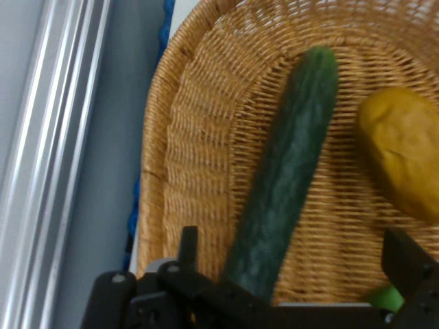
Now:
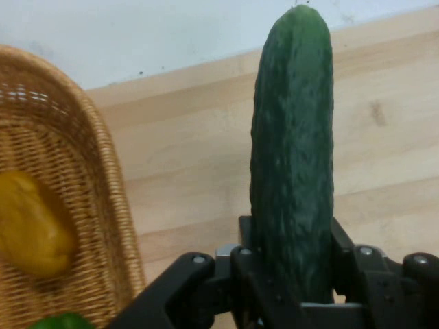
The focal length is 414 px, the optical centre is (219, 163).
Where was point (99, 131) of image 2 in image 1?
out of view
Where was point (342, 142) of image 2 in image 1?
out of view
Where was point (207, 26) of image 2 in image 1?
out of view
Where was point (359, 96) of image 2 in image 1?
out of view
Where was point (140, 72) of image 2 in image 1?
out of view
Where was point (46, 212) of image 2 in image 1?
[436, 144]
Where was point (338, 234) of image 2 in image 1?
out of view
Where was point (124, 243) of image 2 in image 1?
out of view
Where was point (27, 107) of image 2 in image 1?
[393, 27]
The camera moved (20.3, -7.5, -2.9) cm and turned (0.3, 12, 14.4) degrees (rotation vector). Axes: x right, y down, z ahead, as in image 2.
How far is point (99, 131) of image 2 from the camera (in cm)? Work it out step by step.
Same point in image 1: out of view, so can't triangulate
Estimated depth ≈ 29.8 cm
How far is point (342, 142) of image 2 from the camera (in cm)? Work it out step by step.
Same point in image 1: out of view, so can't triangulate
Estimated depth ≈ 34.6 cm
